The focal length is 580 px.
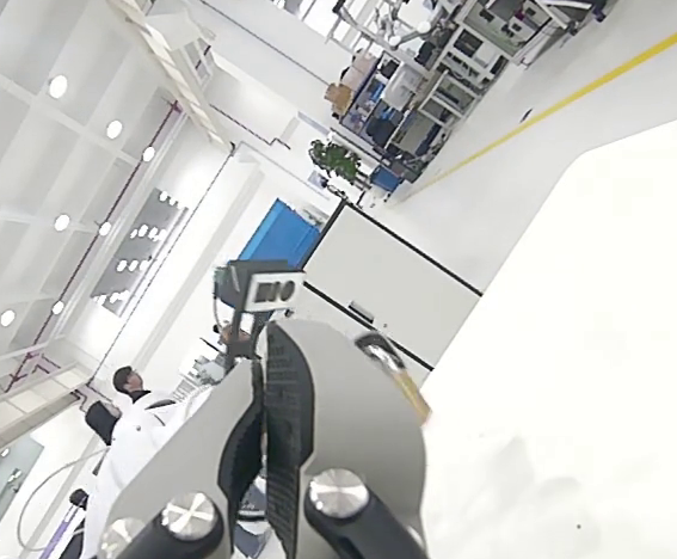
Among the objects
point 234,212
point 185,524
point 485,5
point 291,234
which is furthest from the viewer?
point 234,212

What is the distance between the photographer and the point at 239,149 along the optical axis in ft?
21.43

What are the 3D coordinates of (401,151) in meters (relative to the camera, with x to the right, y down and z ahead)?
(0.706, -1.379, 6.660)

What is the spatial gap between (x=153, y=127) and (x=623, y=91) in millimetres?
4770

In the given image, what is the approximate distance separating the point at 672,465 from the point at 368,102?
6554 millimetres

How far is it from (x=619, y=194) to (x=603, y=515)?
0.35m

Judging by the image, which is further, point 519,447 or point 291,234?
point 291,234

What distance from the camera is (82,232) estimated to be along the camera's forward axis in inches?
239.74

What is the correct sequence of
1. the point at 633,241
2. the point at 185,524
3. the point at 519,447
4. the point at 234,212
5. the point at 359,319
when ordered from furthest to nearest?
the point at 234,212 → the point at 359,319 → the point at 633,241 → the point at 519,447 → the point at 185,524

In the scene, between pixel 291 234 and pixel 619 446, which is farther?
pixel 291 234

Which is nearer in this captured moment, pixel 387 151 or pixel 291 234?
pixel 291 234

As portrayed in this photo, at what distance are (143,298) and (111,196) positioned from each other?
1199 millimetres

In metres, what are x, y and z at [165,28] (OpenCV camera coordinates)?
(-1.455, -2.166, 4.991)

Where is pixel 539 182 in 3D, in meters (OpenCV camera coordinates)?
(1.126, -0.530, 3.504)

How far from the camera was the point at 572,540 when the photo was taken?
357 mm

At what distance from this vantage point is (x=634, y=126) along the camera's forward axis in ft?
9.13

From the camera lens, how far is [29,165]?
4.72m

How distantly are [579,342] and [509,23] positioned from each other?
599.9 centimetres

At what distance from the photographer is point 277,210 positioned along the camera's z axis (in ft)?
9.29

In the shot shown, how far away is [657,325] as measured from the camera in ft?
1.40

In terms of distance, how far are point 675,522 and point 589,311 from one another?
0.24 meters

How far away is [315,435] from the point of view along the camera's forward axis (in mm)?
100

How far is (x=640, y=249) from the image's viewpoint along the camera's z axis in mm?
509
